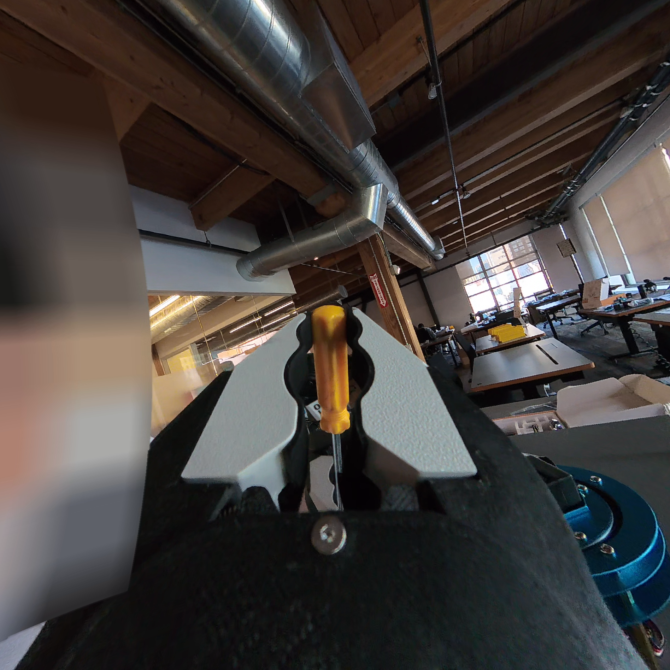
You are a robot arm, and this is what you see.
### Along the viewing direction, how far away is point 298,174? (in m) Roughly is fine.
2.41 metres

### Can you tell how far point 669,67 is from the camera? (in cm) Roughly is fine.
293 centimetres

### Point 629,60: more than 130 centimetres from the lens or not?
yes

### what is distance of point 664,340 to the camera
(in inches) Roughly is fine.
114 inches

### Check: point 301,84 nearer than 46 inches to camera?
no

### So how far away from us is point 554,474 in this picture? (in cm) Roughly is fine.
20 centimetres

